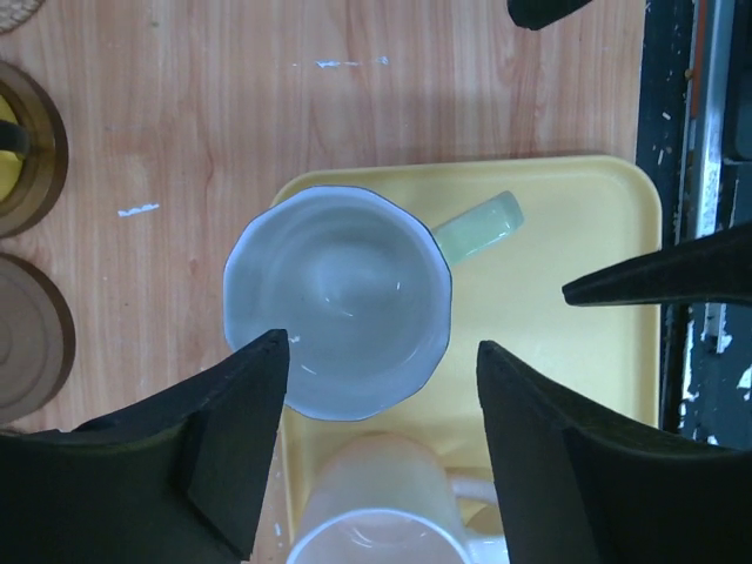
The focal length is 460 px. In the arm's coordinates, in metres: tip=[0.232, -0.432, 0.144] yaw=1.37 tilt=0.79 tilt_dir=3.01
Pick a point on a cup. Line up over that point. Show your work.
Cup: pixel (337, 303)
Spot straight below the gripper: (390, 321)
Error right in the image ≈ -0.023 m
Error up in the image ≈ 0.007 m
Image right, in the arm's axes = (cos(yaw), sin(yaw)) = (cos(1.37), sin(1.37)) = (0.199, 0.980)
Image up, in the arm's axes = (-sin(yaw), cos(yaw)) = (-0.980, 0.199)
Move = error right × image right + error up × image up = -0.023 × (0.199, 0.980) + 0.007 × (-0.980, 0.199) = (-0.011, -0.021) m
Target = tip + move = (0.232, -0.432) + (-0.011, -0.021) = (0.221, -0.453) m
Distance to move = √((-0.011)² + (-0.021)²) = 0.024 m
Lined up before moving (within 0.02 m)? 0.024 ≥ 0.02, so no
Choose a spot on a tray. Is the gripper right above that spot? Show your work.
Tray: pixel (588, 225)
Spot straight below the gripper: (390, 321)
Error right in the image ≈ 0.108 m
Error up in the image ≈ 0.046 m
Image right, in the arm's axes = (cos(yaw), sin(yaw)) = (cos(1.37), sin(1.37)) = (0.199, 0.980)
Image up, in the arm's axes = (-sin(yaw), cos(yaw)) = (-0.980, 0.199)
Move = error right × image right + error up × image up = 0.108 × (0.199, 0.980) + 0.046 × (-0.980, 0.199) = (-0.024, 0.115) m
Target = tip + move = (0.232, -0.432) + (-0.024, 0.115) = (0.208, -0.317) m
Distance to move = √((-0.024)² + 0.115²) = 0.117 m
Lined up (within 0.02 m)? 0.117 ≥ 0.02, so no
